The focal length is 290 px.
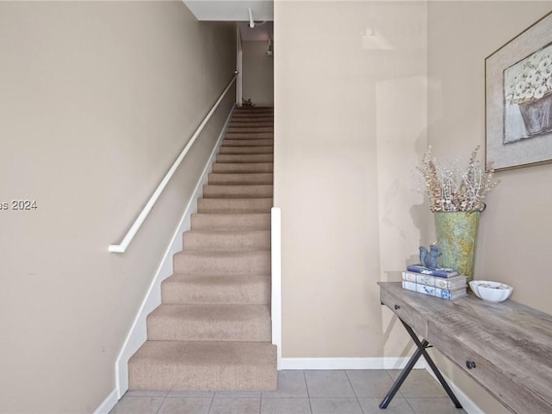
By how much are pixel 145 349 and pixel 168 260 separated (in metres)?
0.69

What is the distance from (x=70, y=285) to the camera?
1.33 m

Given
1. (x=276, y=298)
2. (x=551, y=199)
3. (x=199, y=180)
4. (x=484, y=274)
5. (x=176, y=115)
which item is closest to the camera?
(x=551, y=199)

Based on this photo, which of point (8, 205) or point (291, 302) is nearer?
point (8, 205)

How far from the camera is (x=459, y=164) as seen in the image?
1.76m

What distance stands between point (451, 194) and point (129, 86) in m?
2.01

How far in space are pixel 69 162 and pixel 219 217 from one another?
164 centimetres

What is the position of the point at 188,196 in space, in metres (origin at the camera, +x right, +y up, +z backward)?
(-0.89, 0.10, -2.89)

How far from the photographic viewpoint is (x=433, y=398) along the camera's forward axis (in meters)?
1.78

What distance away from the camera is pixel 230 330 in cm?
201

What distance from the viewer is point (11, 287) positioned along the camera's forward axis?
1.05 meters

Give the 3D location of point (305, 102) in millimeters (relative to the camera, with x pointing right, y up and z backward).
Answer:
(218, 773, -2140)

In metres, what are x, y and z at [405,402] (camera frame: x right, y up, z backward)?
(0.78, -1.17, -1.74)

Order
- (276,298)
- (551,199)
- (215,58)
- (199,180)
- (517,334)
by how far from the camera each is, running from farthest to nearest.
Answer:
1. (215,58)
2. (199,180)
3. (276,298)
4. (551,199)
5. (517,334)

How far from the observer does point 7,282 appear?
40.9 inches

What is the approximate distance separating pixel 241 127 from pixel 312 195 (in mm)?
3179

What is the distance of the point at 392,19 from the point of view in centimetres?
214

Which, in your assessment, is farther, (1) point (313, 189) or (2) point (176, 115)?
(2) point (176, 115)

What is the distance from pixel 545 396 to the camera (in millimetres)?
693

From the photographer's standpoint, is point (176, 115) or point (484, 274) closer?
point (484, 274)

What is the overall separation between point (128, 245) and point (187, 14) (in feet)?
7.57

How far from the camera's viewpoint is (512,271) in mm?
1377

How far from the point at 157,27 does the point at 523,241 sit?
106 inches
